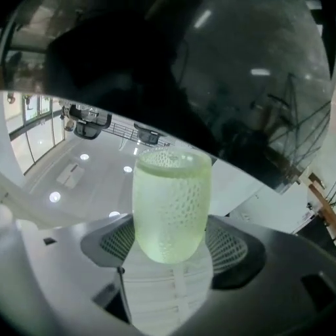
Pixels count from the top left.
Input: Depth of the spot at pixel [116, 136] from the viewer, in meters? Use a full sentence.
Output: In this image, the depth of the spot at pixel [116, 136] is roughly 5.81 m.
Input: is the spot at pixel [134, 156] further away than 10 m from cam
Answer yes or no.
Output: No
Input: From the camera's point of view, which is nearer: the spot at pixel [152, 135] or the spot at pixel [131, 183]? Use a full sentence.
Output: Of the spot at pixel [152, 135] and the spot at pixel [131, 183], the camera is closer to the spot at pixel [152, 135].
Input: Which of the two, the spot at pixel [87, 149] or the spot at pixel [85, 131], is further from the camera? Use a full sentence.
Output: Of the spot at pixel [87, 149] and the spot at pixel [85, 131], the one sitting further away is the spot at pixel [87, 149].
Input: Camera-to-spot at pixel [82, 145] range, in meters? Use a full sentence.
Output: From the lens, the spot at pixel [82, 145] is about 5.44 m away.
